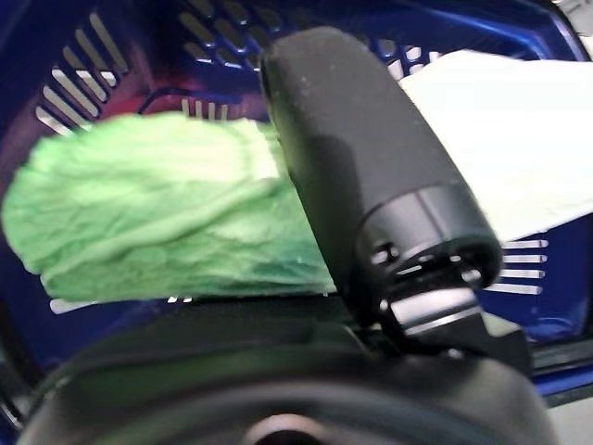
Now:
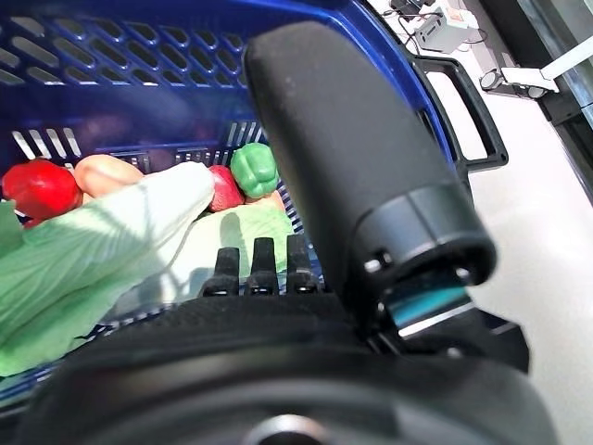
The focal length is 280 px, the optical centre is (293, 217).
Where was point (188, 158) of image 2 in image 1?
hidden
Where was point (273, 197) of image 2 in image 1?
hidden
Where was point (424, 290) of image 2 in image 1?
on the gripper
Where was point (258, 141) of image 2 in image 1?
hidden
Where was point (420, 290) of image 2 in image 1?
on the gripper
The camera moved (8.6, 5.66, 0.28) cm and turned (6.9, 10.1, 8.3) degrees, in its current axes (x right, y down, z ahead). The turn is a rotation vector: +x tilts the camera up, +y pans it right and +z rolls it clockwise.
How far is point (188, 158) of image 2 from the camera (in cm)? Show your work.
Match in image 1: hidden, so can't triangulate
Estimated depth ≈ 40.1 cm
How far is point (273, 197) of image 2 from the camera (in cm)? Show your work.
Match in image 1: hidden, so can't triangulate
Estimated depth ≈ 41.8 cm
